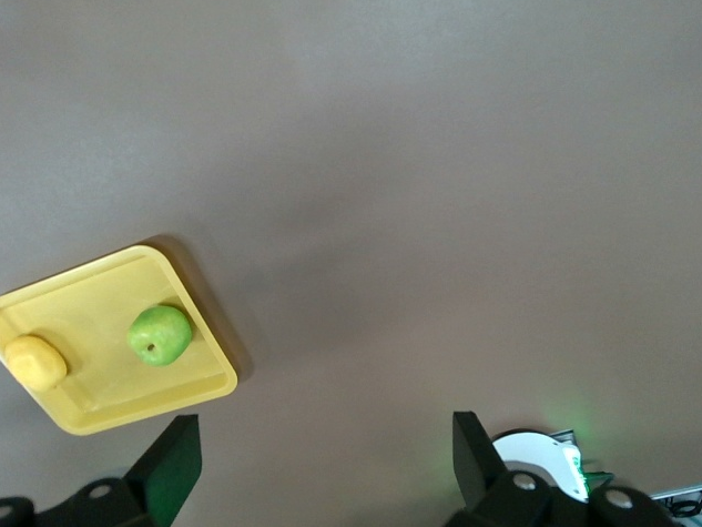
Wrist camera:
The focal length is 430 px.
1. How much is the distance from the spot at pixel 342,458 to the tray at 148,408? Roughly is fine. Spell it out.
Three hundred thirty-seven millimetres
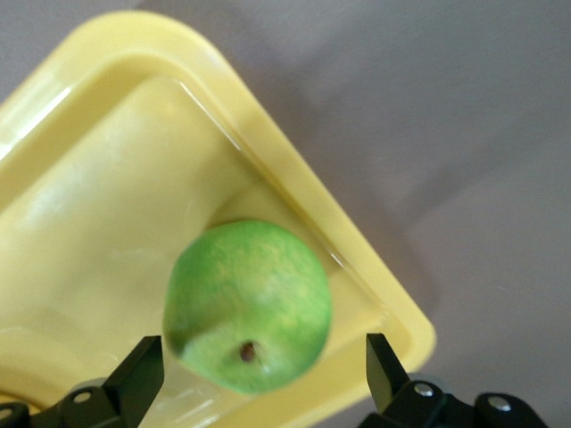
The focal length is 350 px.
2. How much is the distance from the round green apple at 247,305 to the flat rectangular yellow plastic tray at 108,178? Roughly is fine. Spell it out.
Ninety-six millimetres
